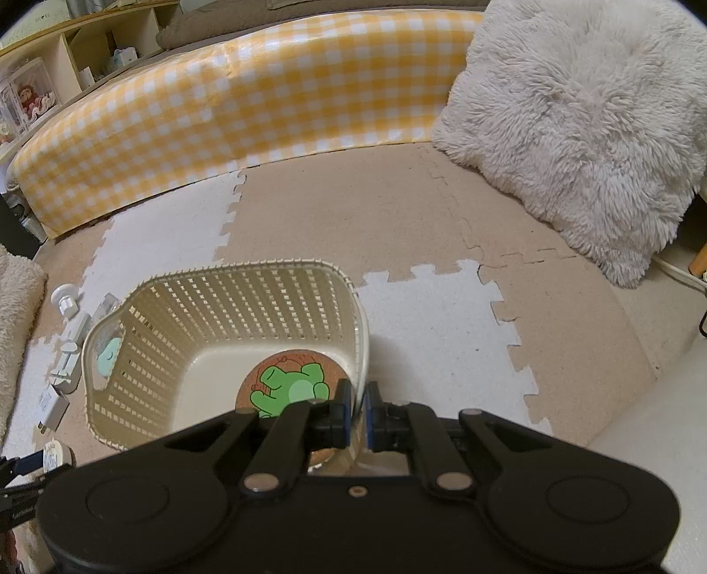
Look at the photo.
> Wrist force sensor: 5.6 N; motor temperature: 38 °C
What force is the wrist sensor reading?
The wrist force sensor reads 5.6 N.
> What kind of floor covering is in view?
The floor is covered with interlocking puzzle-style mats in beige and white.
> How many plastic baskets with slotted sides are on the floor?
There is one plastic basket with slotted sides.
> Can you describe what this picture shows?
A black gripper is over a cream plastic basket holding a round brown item with a green cartoon figure on it, with small items to the left, a fluffy pale cushion to the right and yellow checked fabric behind.
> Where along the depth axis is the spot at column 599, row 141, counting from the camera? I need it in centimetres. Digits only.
22.9
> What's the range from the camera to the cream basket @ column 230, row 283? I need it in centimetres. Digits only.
22.9
